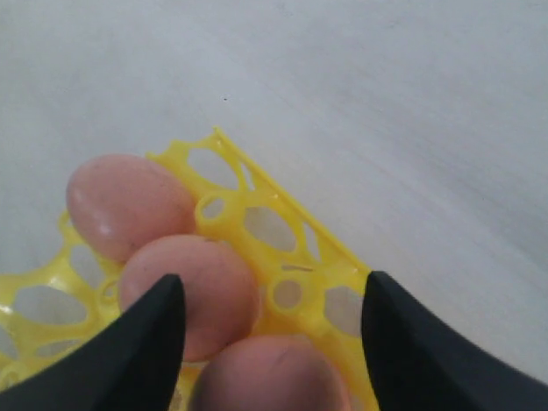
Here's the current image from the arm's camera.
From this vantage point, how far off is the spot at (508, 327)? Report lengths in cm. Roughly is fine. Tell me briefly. Approximately 16 centimetres.
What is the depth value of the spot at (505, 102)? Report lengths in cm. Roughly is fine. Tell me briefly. Maybe 20 centimetres.
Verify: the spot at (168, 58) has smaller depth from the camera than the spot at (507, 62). nope
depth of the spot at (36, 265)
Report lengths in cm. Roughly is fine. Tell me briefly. Close to 25 centimetres.
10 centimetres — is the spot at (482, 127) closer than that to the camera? nope
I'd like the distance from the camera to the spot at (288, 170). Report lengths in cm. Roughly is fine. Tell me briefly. 22 centimetres, roughly.
